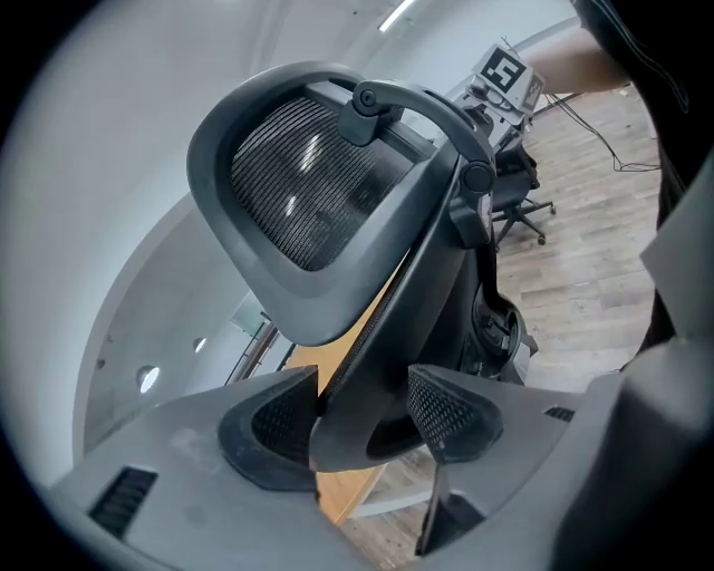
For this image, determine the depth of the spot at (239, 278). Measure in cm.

Around 480.9 cm.

